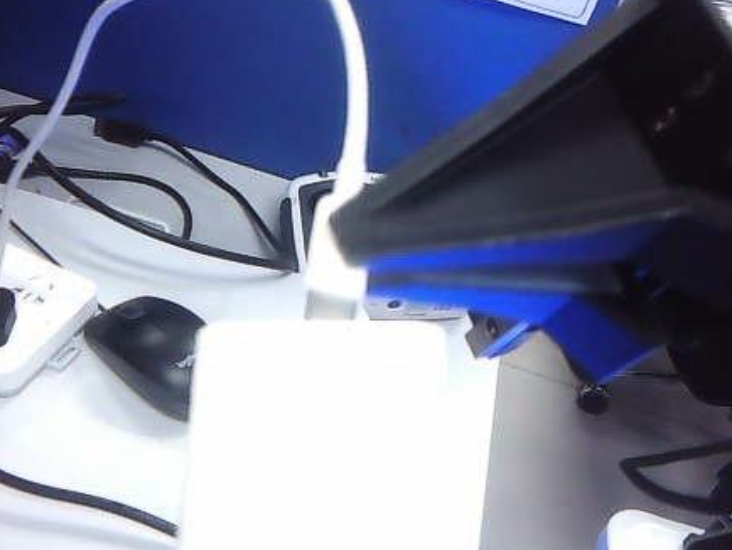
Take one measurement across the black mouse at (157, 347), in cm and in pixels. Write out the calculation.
Physical size ≈ 6.0 cm
Endpoints: (127, 381), (190, 311)
Size in the image = √((190 - 127)² + (381 - 311)²) = 94 px
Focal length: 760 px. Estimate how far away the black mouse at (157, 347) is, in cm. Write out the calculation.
Depth = focal length · physical size / size in the image = 760 · 6.0 / 94 = 48.5 cm
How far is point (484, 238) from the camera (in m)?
0.13
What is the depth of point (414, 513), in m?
0.08
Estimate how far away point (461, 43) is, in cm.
67.2
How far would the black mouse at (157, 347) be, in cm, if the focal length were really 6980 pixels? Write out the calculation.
Depth = focal length · physical size / size in the image = 6980 · 6.0 / 94 = 445.5 cm
